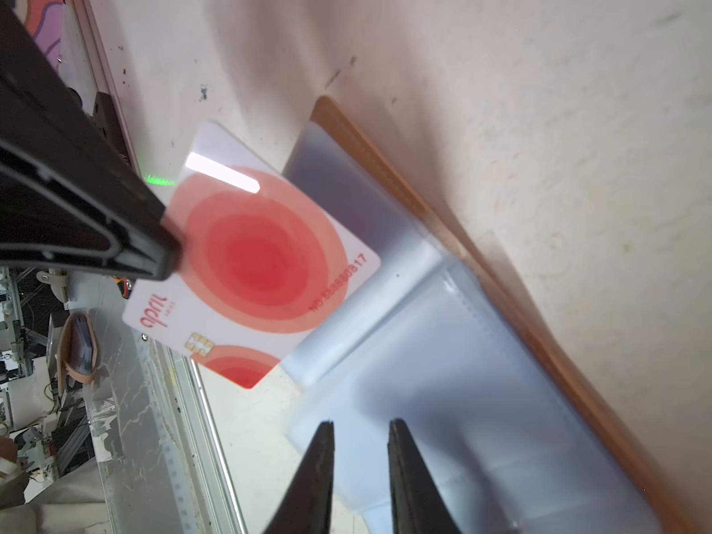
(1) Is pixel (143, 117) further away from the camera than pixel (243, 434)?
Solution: Yes
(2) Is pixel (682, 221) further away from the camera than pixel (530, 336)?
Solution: No
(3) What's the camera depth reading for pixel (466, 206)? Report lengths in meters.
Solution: 0.090 m
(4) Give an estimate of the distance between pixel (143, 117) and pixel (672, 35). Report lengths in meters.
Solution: 0.327 m
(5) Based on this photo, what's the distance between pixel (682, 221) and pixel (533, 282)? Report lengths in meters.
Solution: 0.031 m
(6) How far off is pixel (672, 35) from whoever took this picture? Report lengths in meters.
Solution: 0.059 m
